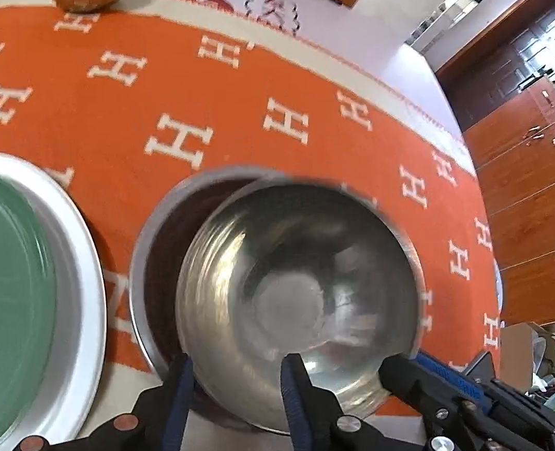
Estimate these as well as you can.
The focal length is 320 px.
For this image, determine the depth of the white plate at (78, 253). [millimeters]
158 millimeters
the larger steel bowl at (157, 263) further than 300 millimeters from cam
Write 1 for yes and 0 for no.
0
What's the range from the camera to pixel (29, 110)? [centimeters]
19.6 centimeters
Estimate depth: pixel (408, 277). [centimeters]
15.7 centimeters
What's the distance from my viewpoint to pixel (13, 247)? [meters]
0.133 meters
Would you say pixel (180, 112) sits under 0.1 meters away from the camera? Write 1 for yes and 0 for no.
0
